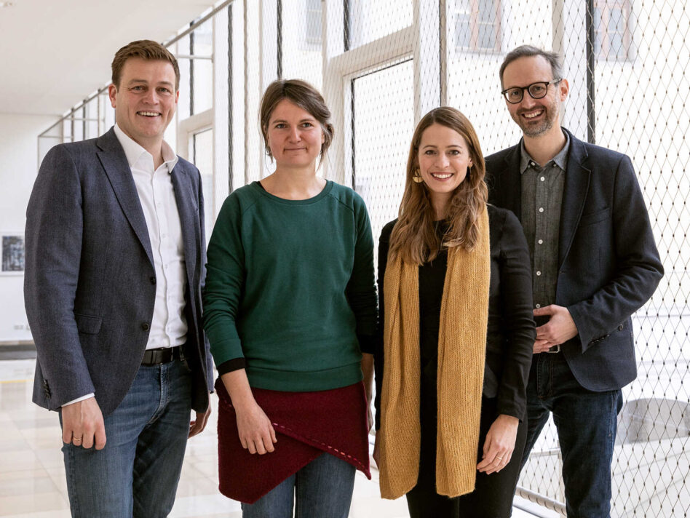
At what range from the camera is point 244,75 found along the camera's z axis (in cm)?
630

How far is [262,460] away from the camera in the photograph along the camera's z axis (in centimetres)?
175

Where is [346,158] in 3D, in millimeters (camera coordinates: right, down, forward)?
(12, -671, 4914)

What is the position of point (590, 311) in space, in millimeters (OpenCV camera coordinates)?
(673, 145, 2010)

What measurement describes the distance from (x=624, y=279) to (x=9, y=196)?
37.3 feet

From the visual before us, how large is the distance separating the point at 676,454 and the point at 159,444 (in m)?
2.49

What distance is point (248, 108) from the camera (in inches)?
250

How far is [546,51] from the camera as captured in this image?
85.6 inches

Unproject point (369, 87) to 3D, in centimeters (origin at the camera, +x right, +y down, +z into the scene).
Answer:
(16, -112, 478)

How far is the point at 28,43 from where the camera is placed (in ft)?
24.9

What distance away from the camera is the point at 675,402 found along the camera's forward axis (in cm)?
319

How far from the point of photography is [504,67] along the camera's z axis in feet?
7.35

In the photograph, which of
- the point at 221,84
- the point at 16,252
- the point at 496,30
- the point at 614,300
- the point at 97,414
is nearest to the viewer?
the point at 97,414

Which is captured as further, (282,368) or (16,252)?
(16,252)

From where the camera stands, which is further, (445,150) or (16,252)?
(16,252)

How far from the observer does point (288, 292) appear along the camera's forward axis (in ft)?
5.80

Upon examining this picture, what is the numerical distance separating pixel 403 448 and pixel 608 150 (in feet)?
3.45

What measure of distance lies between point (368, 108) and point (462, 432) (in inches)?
131

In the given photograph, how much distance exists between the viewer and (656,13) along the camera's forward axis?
9.85ft

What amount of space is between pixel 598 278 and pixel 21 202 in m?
11.3

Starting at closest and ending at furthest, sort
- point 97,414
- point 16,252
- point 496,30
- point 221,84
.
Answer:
point 97,414 < point 496,30 < point 221,84 < point 16,252

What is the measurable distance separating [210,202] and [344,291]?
5.92 meters

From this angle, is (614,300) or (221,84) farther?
(221,84)
